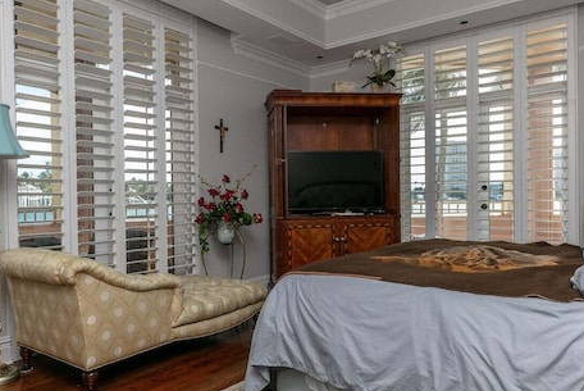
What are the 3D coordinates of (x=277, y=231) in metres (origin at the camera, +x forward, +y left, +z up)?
(4.86, 0.16, -0.37)

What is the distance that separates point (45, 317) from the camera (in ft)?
8.85

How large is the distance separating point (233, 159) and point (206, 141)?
43 centimetres

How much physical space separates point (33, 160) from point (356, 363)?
8.51 feet

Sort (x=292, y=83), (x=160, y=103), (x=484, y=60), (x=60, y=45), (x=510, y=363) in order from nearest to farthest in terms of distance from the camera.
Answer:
(x=510, y=363) < (x=60, y=45) < (x=160, y=103) < (x=484, y=60) < (x=292, y=83)

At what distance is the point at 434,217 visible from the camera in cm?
516

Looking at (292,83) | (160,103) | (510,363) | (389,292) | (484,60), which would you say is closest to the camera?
(510,363)

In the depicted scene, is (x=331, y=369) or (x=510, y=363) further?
(x=331, y=369)

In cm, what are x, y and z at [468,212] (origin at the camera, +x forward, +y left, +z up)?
(493, -178, -17)

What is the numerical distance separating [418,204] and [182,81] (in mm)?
2835

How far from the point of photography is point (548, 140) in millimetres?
4588

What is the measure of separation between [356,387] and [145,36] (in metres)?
3.36

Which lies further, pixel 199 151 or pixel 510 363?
pixel 199 151

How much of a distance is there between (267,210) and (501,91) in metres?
2.71

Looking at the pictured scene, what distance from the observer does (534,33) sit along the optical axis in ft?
15.2

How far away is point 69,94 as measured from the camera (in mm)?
3402

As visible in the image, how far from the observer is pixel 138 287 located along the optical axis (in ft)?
9.09

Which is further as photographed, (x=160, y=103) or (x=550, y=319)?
(x=160, y=103)

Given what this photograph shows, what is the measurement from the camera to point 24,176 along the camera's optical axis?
316 cm

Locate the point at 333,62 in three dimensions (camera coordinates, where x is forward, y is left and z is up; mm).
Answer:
(5999, -515, 1677)

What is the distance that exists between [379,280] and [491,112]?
335cm

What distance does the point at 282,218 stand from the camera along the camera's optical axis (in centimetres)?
484

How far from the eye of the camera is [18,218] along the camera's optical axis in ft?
10.2
